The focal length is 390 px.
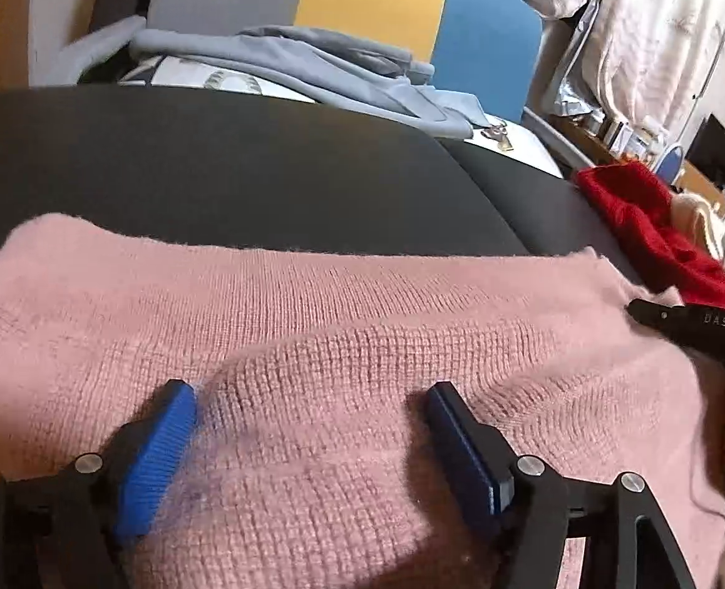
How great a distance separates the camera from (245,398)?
109mm

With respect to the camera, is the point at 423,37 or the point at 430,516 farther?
the point at 423,37

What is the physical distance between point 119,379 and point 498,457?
117 millimetres

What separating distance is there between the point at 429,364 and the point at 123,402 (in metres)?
0.105

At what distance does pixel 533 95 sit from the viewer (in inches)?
50.45

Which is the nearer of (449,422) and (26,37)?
(449,422)

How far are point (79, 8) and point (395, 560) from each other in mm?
1443

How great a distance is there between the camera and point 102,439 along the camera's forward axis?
3.54 inches

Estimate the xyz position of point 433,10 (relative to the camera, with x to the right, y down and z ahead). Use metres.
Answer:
(0.222, -0.750, 0.807)

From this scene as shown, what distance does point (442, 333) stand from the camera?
0.143 m

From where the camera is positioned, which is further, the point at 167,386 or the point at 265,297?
the point at 265,297

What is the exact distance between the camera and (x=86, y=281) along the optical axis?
13.0 centimetres

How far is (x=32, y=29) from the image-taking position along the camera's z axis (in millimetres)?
660

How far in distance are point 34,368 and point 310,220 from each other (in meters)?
0.170

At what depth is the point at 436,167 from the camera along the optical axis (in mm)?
354

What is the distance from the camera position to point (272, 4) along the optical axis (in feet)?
2.323

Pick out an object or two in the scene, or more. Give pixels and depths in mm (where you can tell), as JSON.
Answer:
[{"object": "light blue garment", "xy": [309, 63], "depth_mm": 678}, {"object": "black table", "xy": [121, 169], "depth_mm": 200}, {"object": "pink knit sweater", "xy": [246, 345]}, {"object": "red knit garment", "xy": [666, 238]}]

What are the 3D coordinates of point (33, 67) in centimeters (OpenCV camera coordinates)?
(-109.5, -78.2, 75.4)
